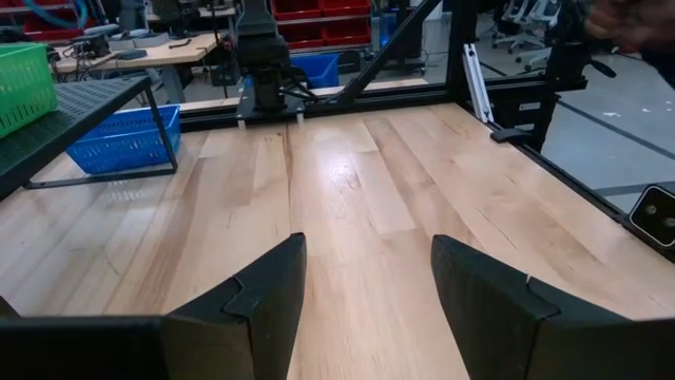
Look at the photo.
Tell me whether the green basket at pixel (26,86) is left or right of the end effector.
left
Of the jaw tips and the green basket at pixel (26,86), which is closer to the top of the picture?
the green basket at pixel (26,86)
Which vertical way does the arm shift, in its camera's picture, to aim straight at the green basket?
up
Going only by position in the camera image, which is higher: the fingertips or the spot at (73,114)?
the spot at (73,114)
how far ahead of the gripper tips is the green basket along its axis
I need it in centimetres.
20.9
